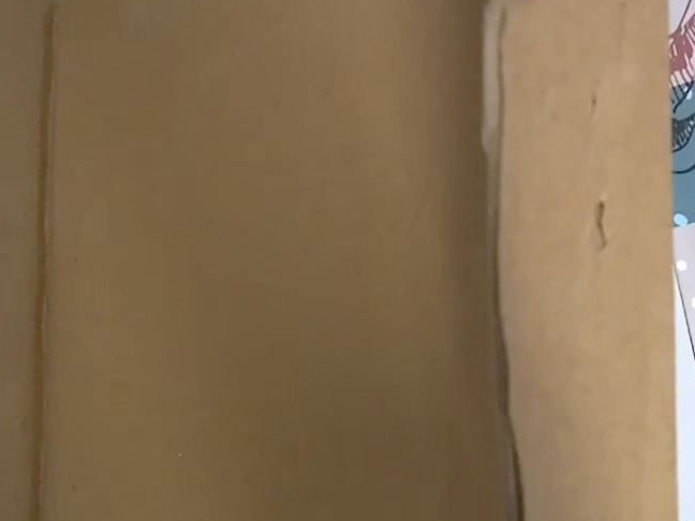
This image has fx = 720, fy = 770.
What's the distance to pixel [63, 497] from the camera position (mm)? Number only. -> 191
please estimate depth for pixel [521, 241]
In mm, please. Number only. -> 83
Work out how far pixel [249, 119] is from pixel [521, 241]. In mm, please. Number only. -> 92
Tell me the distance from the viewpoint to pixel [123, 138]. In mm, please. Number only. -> 191
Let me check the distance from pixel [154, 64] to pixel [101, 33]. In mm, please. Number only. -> 21
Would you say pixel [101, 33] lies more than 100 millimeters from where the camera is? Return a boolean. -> true
